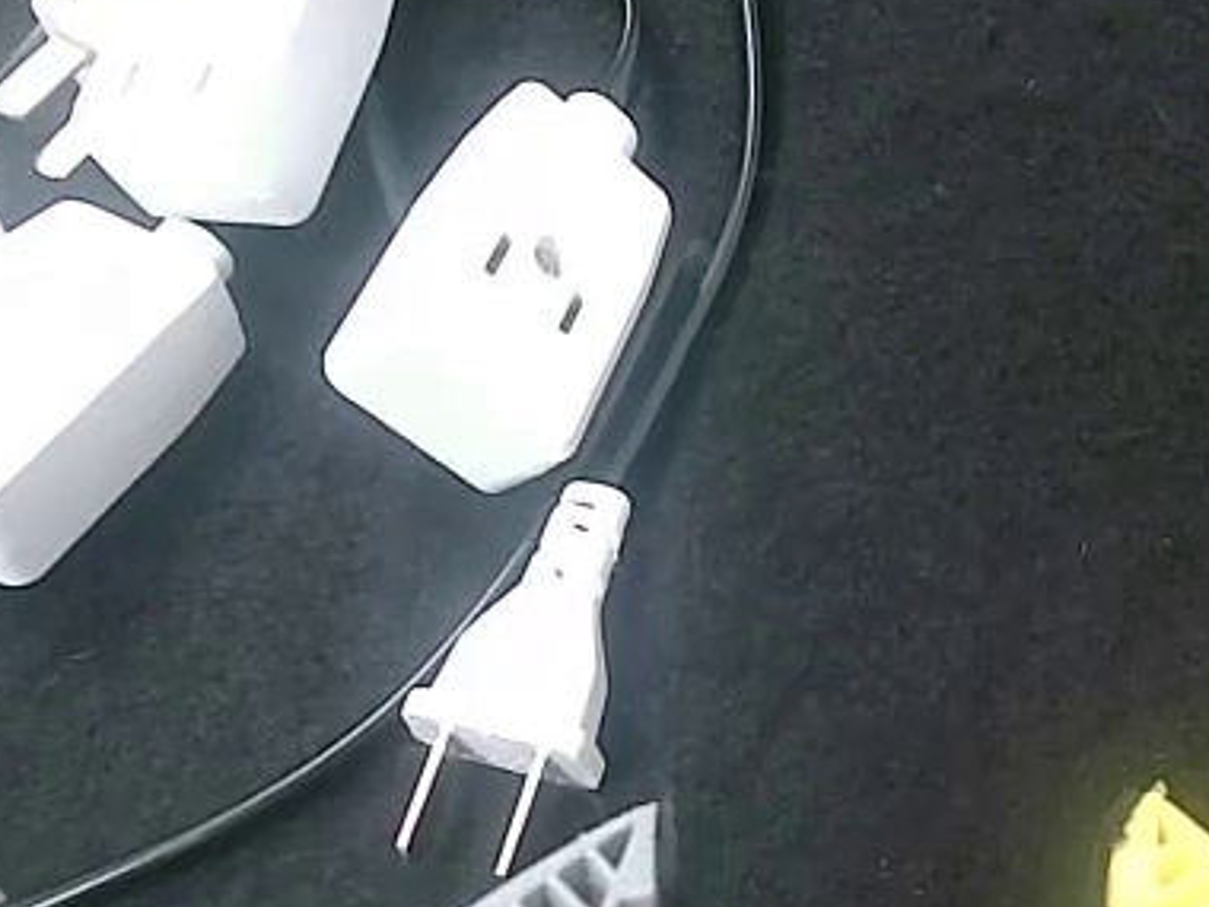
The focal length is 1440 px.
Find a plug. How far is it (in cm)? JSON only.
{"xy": [494, 319], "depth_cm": 18.3}
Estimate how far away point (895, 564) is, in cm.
19.7
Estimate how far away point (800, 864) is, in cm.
17.8
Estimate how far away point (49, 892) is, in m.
0.175
